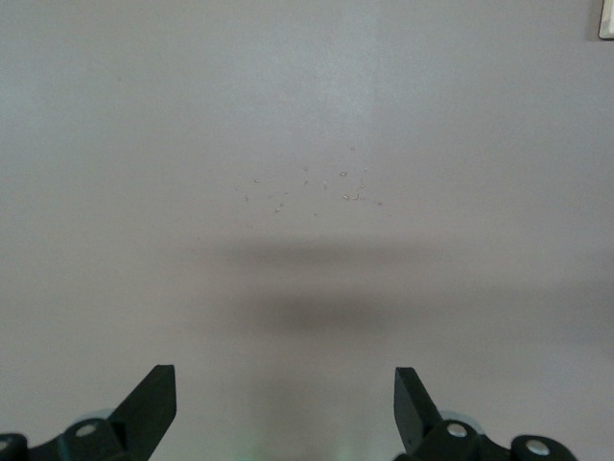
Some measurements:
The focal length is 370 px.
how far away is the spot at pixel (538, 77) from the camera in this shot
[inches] The camera is 17.2 in from the spot at pixel (538, 77).
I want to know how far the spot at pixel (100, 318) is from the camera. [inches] 20.9 in.
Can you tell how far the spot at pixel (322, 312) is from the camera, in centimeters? The spot at pixel (322, 312) sits about 51.0 cm away.
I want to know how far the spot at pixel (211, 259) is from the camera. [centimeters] Around 50.4 cm.
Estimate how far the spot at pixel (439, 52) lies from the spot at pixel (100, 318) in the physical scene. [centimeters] They're about 57.3 cm apart.
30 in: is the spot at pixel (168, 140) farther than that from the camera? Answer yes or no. No
